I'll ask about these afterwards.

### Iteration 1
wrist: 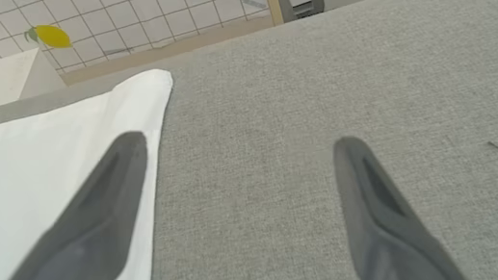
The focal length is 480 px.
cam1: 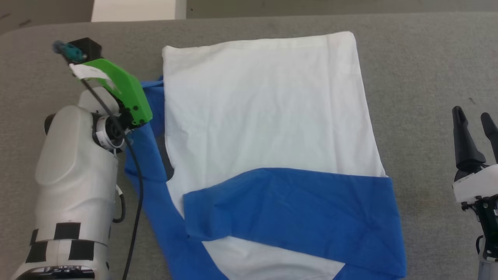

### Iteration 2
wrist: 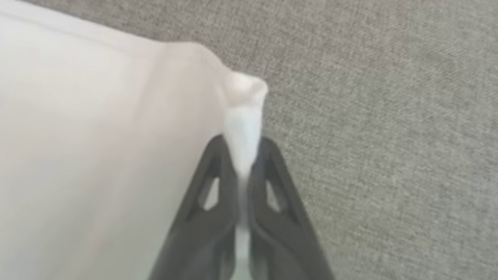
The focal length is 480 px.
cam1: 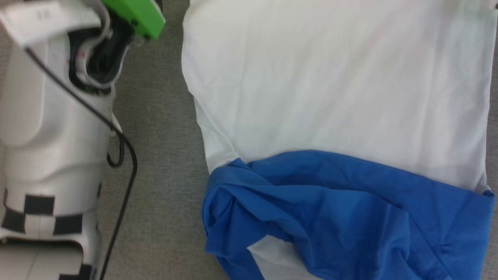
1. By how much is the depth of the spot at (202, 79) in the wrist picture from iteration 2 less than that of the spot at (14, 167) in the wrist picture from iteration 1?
0.204 metres
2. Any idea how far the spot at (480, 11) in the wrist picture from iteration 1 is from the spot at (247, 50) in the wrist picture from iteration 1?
0.160 metres
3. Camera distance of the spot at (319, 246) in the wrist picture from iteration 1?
0.227 metres
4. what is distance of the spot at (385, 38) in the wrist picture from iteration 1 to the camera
0.319 metres
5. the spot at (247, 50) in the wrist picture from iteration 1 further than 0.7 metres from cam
no
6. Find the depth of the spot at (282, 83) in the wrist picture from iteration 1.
0.312 metres
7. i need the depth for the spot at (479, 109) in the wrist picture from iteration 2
0.135 metres
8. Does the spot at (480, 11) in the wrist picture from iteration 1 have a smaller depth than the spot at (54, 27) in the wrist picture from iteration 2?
no
